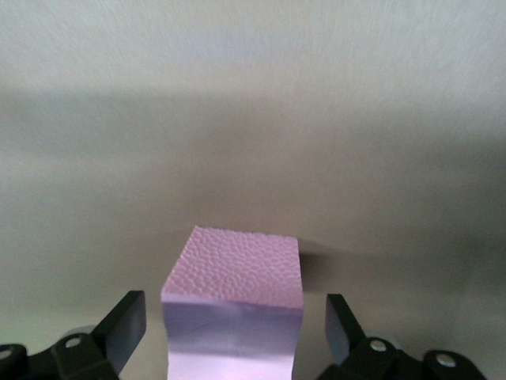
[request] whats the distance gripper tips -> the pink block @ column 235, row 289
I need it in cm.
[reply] The pink block @ column 235, row 289 is 4.0 centimeters away.
